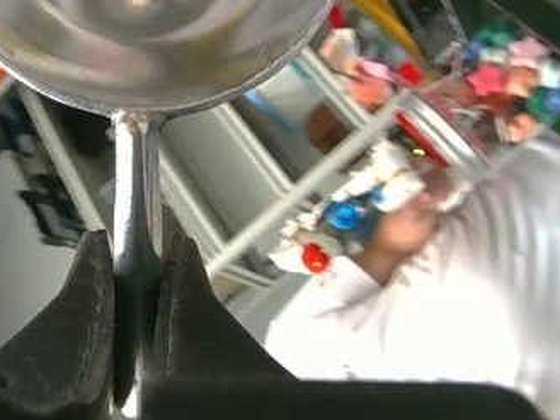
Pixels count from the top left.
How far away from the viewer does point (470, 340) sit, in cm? Approximately 84.1 cm
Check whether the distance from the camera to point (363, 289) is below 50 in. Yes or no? Yes
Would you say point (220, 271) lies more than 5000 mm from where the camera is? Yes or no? No
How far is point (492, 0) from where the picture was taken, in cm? Approximately 44.4 cm
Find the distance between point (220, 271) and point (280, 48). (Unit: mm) Approximately 2100 mm
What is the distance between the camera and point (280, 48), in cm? Approximately 11.0 cm
